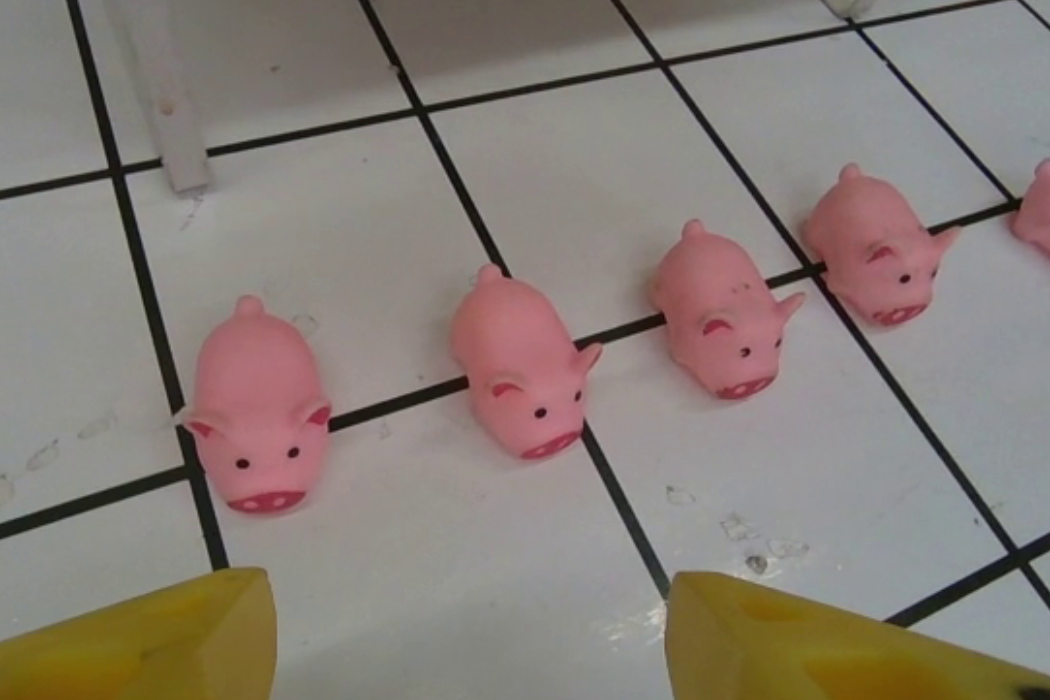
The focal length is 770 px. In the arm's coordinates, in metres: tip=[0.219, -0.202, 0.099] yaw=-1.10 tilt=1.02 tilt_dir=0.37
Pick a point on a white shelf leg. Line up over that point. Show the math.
White shelf leg: pixel (134, 24)
Where the gripper would land: (399, 694)
Error right in the picture ≈ -0.075 m
Error up in the picture ≈ 0.133 m
Picture right, in the arm's axes = (cos(yaw), sin(yaw)) = (cos(-1.10), sin(-1.10)) = (0.454, -0.891)
Picture up, in the arm's axes = (-sin(yaw), cos(yaw)) = (0.891, 0.454)
Move = error right × picture right + error up × picture up = -0.075 × (0.454, -0.891) + 0.133 × (0.891, 0.454) = (0.084, 0.127) m
New position = tip + move = (0.219, -0.202) + (0.084, 0.127) = (0.303, -0.075) m
Distance to move = √(0.084² + 0.127²) = 0.152 m
Lined up already (within 0.02 m)? 0.152 ≥ 0.02, so no
